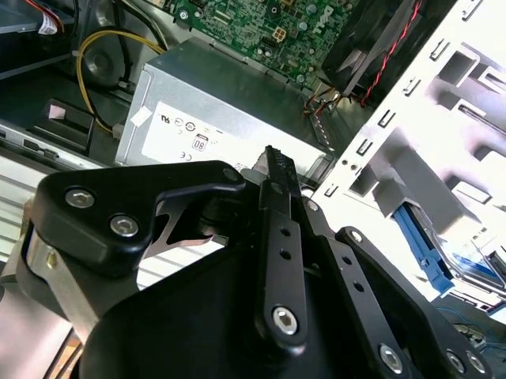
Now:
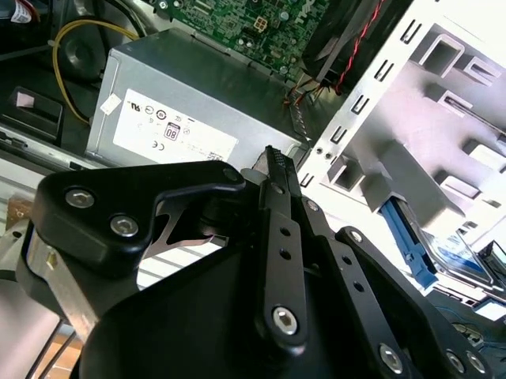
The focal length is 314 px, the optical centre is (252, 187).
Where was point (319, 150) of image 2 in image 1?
[345, 161]
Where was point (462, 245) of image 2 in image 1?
[473, 249]
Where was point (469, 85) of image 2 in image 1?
[482, 94]
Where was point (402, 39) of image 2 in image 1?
[431, 57]
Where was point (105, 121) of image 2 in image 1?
[135, 132]
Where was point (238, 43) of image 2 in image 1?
[256, 52]
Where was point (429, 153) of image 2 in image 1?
[442, 159]
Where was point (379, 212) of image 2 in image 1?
[392, 217]
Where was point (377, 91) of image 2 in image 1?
[403, 105]
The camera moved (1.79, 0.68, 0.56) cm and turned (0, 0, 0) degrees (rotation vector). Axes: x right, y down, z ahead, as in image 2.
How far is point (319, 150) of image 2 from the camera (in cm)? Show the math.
In image 1: (345, 161)
Lens distortion: small
With the camera's turn undone = (345, 161) rotated by (0, 0, 0) degrees = (345, 161)
Disparity in x = 345 − 319 = 26 px
Pixels from centre = 345 − 252 = 93 px
Depth = (focal length × move right − pixels from centre × move ahead) ÷ disparity = (314 × 1.79 − 93 × 0.56) ÷ 26 = (562.06 − 52.08) ÷ 26 = 509.98 ÷ 26 = 19.6 cm
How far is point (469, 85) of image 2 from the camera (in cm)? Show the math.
In image 1: (482, 94)
Lens distortion: small
With the camera's turn undone = (482, 94) rotated by (0, 0, 0) degrees = (482, 94)
Disparity in x = 482 − 469 = 13 px
Pixels from centre = 482 − 252 = 230 px
Depth = (focal length × move right − pixels from centre × move ahead) ÷ disparity = (314 × 1.79 − 230 × 0.56) ÷ 13 = (562.06 − 128.8) ÷ 13 = 433.26 ÷ 13 = 33.3 cm
